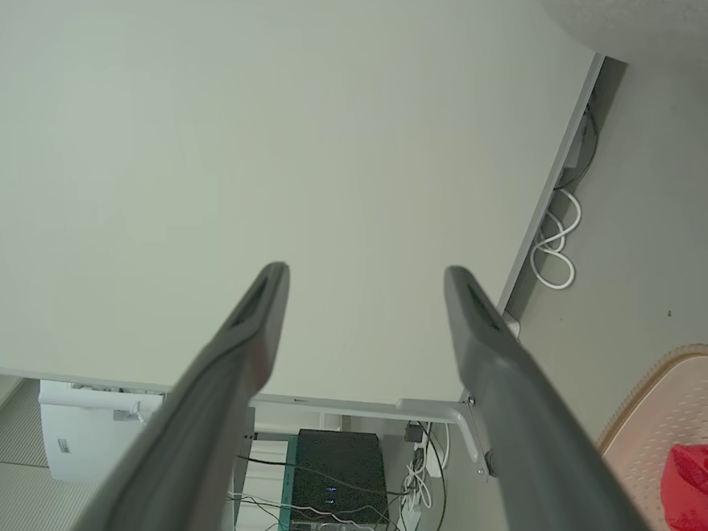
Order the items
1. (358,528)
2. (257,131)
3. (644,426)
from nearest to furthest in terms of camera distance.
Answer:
(644,426) → (257,131) → (358,528)

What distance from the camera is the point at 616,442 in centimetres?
42.6

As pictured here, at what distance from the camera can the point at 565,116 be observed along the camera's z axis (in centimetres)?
67.0

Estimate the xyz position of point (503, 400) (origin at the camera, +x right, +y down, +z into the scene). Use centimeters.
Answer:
(2.6, 2.3, 6.8)

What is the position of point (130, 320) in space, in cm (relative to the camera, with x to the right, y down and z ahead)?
(-47.7, 11.7, 85.8)

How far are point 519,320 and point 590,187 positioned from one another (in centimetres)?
34.4

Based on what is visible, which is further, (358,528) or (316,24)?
(358,528)

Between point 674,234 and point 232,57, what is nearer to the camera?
point 674,234

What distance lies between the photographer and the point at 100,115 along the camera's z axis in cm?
64.2

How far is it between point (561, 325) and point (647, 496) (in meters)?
0.358

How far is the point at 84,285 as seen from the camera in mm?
809

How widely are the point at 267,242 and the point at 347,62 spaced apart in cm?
35.7

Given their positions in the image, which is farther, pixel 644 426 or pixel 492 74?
pixel 492 74

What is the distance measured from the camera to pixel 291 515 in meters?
1.686

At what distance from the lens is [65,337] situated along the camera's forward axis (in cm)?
87.6

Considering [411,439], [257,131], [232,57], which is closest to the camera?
[232,57]

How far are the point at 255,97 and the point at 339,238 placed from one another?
11.50 inches

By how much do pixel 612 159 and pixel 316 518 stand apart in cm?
176.3

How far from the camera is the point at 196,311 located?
2.792 ft

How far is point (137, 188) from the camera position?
2.327ft

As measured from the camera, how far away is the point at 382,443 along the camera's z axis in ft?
7.235

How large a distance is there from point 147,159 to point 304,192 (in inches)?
10.68

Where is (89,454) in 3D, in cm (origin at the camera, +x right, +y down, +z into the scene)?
(-77.4, 55.5, 116.8)
